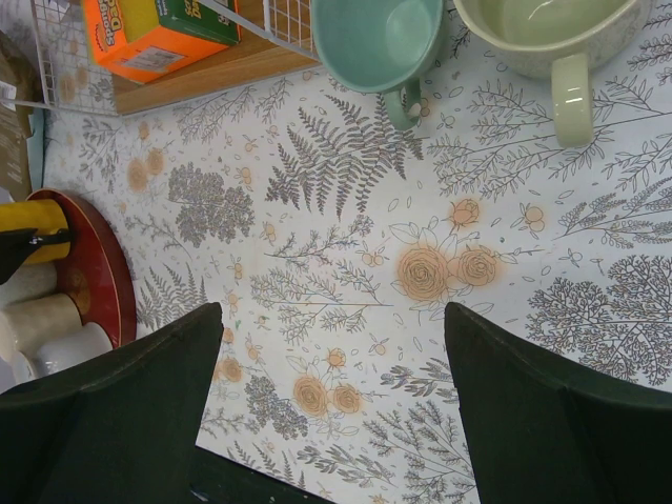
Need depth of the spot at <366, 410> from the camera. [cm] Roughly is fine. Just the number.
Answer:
36
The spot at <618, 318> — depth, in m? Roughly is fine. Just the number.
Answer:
0.25
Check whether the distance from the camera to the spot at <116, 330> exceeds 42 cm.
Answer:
yep
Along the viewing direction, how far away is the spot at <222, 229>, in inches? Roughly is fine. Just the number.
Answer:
17
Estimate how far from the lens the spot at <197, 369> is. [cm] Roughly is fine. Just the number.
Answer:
12
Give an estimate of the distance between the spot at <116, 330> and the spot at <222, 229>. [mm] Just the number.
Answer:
266
